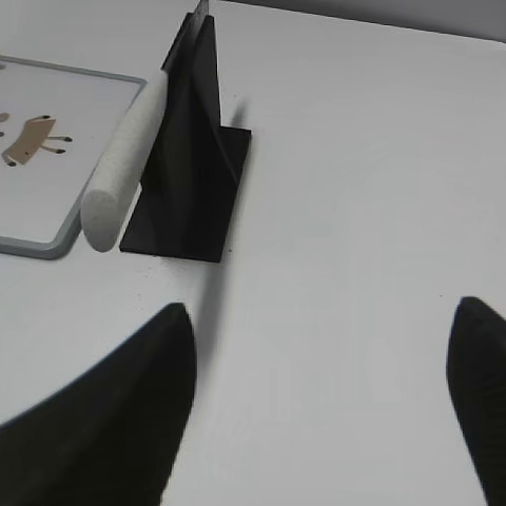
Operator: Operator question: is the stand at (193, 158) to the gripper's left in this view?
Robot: yes
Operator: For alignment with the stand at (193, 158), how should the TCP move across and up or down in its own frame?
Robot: left 3.8 inches, down 1.6 inches
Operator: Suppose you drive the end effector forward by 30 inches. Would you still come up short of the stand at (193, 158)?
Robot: no
